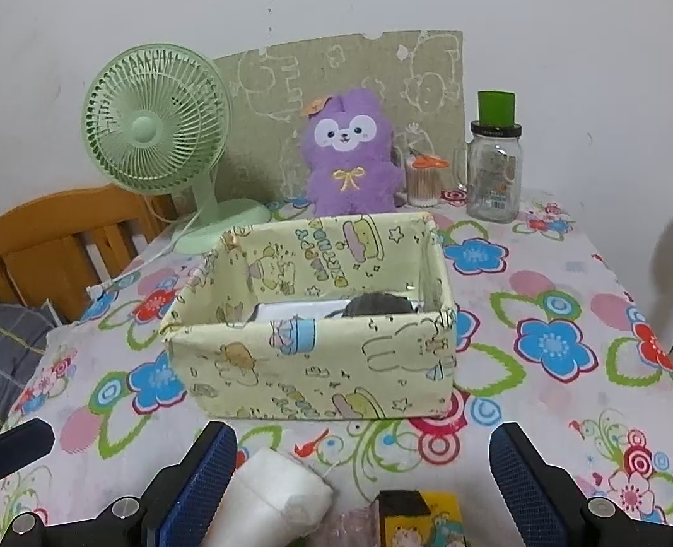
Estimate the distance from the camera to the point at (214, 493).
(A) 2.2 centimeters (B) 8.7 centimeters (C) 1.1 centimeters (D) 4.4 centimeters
B
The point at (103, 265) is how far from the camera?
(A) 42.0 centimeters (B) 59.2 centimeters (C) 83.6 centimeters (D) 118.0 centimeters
C
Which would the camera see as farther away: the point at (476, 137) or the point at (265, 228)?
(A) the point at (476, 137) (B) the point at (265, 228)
A
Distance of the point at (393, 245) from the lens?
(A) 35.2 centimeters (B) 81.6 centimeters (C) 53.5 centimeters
A
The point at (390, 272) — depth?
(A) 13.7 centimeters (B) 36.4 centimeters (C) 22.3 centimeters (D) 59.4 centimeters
B
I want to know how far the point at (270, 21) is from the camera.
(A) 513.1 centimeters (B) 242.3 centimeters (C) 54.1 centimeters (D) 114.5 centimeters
C
